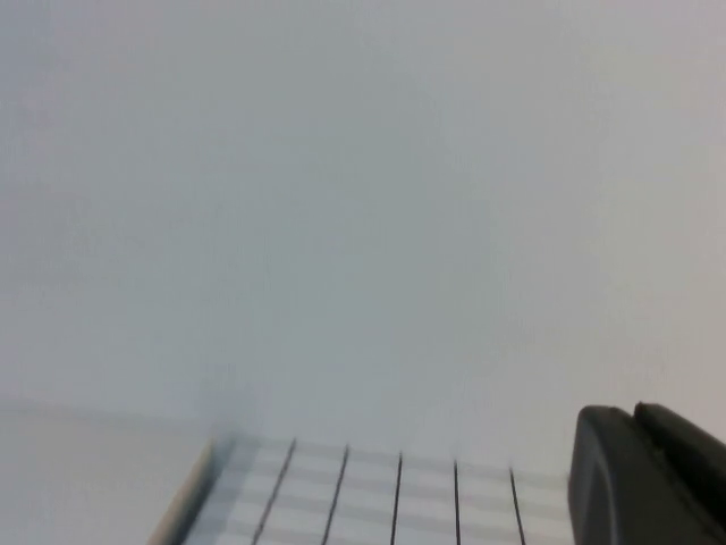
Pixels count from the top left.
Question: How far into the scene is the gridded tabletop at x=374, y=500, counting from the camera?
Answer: Maybe 55.0 centimetres.

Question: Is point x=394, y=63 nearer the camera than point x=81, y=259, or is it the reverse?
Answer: That would be point x=394, y=63.

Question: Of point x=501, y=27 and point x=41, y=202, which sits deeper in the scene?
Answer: point x=41, y=202

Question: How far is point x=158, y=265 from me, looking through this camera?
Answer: Its depth is about 56.6 centimetres.

